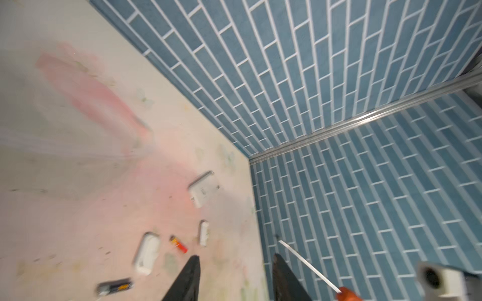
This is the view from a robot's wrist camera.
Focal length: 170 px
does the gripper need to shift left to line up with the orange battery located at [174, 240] Yes.
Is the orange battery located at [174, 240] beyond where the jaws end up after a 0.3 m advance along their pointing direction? No.
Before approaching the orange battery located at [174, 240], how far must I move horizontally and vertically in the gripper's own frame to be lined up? 0.113 m to the left and 0.183 m down.
